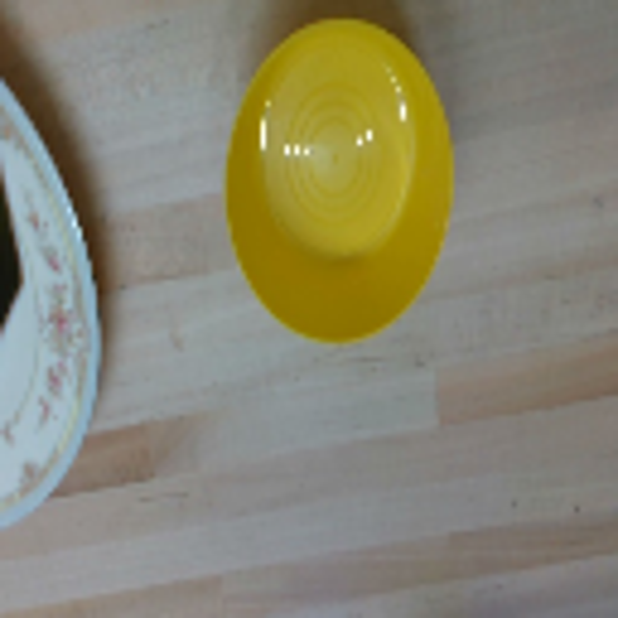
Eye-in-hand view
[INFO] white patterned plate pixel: [36, 316]
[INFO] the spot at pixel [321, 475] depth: 39.8 centimeters
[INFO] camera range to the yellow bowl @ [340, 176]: 32.6 centimeters
